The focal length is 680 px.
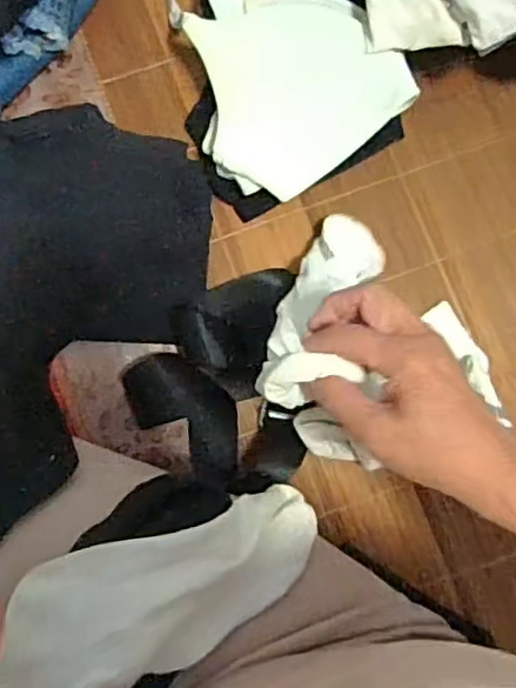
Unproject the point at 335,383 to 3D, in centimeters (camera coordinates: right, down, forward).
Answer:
(4.0, 2.1, 38.5)

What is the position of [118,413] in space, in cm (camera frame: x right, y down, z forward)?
(-11.5, 5.6, 54.8)

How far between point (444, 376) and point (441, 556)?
0.263m

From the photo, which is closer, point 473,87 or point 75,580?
point 75,580

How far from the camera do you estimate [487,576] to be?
0.574 meters

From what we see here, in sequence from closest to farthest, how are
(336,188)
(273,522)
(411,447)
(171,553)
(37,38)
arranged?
(411,447), (171,553), (273,522), (37,38), (336,188)

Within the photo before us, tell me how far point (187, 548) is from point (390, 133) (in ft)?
1.215

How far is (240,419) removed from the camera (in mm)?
563

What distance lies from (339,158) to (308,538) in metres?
0.281

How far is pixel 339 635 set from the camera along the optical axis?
47.1 cm

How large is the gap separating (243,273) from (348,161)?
0.395 feet

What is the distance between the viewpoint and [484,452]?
35.6 centimetres

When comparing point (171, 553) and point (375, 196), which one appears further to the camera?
point (375, 196)

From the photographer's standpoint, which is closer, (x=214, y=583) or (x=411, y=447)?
(x=411, y=447)

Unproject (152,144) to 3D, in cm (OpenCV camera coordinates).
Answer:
(-8.9, -16.7, 55.2)

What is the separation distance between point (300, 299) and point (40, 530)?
234 millimetres

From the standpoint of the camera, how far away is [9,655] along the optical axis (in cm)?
37.5

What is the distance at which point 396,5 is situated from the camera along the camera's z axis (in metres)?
0.508

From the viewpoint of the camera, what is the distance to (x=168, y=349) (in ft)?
1.823

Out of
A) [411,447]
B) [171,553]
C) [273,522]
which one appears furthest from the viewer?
[273,522]

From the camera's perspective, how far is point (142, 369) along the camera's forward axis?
1.816 ft

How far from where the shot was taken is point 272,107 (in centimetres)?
52.4

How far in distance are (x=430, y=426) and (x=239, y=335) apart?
9.18 inches
